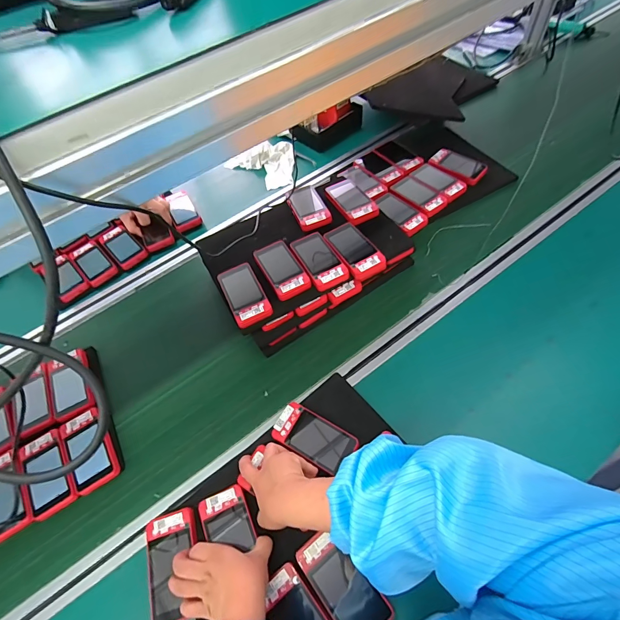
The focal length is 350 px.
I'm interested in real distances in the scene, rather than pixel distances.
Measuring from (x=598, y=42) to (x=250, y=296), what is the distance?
126.7 cm

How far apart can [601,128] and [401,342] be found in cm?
64.4

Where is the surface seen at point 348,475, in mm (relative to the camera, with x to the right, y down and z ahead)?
(35, 152, 326)

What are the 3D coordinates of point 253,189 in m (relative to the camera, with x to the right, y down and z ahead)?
(-0.142, -0.303, 0.888)

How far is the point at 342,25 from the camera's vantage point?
0.22 m

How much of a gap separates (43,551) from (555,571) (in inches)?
25.33

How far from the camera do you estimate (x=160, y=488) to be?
0.55 meters

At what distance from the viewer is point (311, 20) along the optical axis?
20.6cm

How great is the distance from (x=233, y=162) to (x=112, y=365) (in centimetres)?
56.9

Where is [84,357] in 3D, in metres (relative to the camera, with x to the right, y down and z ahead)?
(-0.410, 0.087, 0.639)

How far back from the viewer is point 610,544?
7.33 inches

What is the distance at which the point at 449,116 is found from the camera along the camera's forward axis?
0.85 m

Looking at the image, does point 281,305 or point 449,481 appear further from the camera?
point 281,305

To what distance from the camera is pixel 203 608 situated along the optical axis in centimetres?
40.0

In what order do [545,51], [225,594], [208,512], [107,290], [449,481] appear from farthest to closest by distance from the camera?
[545,51] > [107,290] > [208,512] > [225,594] > [449,481]

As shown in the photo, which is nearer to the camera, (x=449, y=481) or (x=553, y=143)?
(x=449, y=481)

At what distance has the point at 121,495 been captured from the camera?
537 millimetres

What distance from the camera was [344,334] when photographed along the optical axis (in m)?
0.64

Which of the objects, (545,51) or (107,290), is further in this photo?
(545,51)

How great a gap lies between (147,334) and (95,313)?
108mm

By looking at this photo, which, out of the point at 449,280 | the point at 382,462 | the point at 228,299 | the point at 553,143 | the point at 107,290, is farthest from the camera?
the point at 553,143

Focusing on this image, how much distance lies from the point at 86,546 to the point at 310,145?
93.6 centimetres

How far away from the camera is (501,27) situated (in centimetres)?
107.6
